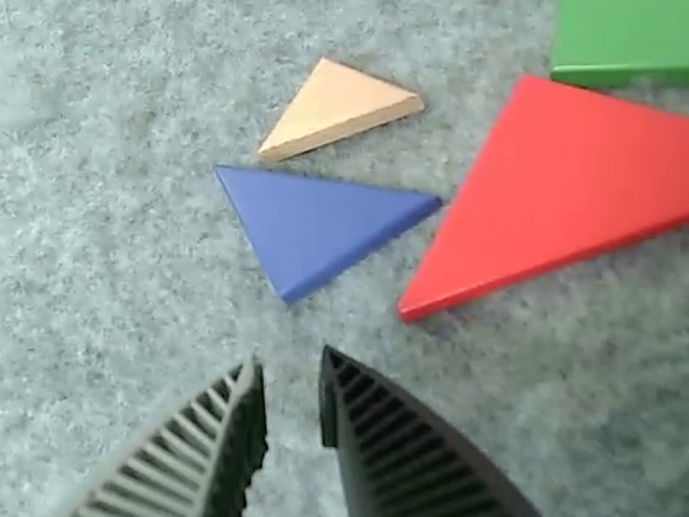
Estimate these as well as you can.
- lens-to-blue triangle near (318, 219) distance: 18 centimetres
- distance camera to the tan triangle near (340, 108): 19 centimetres
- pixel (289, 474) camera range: 16 centimetres
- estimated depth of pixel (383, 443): 10 centimetres
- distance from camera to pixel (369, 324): 17 centimetres
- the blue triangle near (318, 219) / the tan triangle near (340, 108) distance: 3 centimetres
